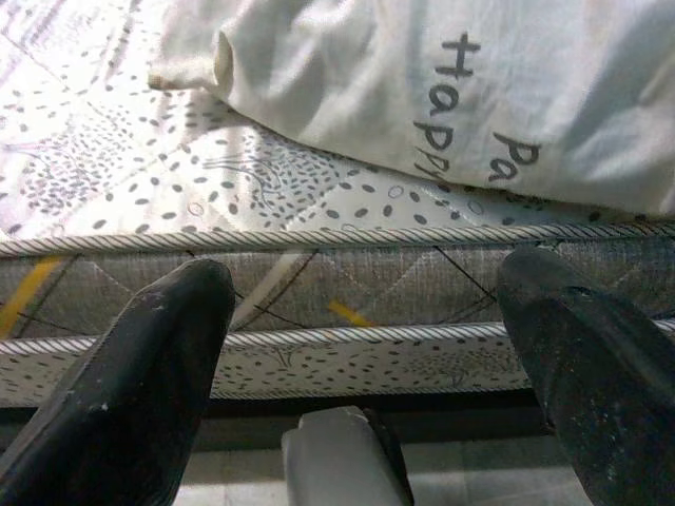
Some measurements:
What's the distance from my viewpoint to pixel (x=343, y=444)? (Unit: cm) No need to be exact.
Pixel (x=343, y=444) sits about 26 cm away.
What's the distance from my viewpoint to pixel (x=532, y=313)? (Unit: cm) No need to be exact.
Pixel (x=532, y=313) sits about 8 cm away.
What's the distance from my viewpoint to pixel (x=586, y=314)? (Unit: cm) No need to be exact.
Pixel (x=586, y=314) sits about 7 cm away.
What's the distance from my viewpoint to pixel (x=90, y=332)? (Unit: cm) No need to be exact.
Pixel (x=90, y=332) sits about 27 cm away.
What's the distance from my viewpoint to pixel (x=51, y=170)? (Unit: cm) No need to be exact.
Pixel (x=51, y=170) sits about 28 cm away.
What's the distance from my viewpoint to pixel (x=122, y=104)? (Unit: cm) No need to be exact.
Pixel (x=122, y=104) sits about 31 cm away.
